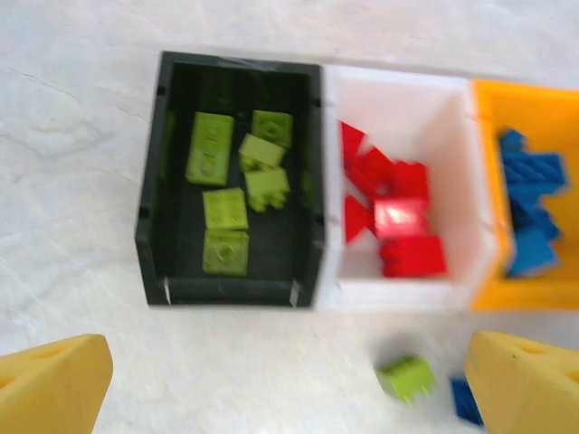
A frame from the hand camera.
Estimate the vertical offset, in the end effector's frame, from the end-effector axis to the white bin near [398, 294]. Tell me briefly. It's 9.6 centimetres down.
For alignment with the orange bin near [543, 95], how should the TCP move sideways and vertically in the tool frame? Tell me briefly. Translate 21.4 centimetres right and 3.6 centimetres up.
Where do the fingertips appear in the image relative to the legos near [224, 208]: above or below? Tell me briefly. In the image, the fingertips are below the legos near [224, 208].
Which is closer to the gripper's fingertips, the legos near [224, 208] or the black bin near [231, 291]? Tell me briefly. The black bin.
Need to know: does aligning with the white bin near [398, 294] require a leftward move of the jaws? No.
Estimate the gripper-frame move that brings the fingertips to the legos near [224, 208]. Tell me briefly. Go 4.8 centimetres left, 4.7 centimetres down and 19.4 centimetres forward.
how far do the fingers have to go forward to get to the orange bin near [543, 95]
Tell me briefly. Approximately 23.8 centimetres.
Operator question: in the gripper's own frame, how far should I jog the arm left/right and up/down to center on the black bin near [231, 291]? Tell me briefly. You'd move 3.8 centimetres left and 8.6 centimetres down.
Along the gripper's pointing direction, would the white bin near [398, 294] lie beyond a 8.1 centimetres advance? Yes.
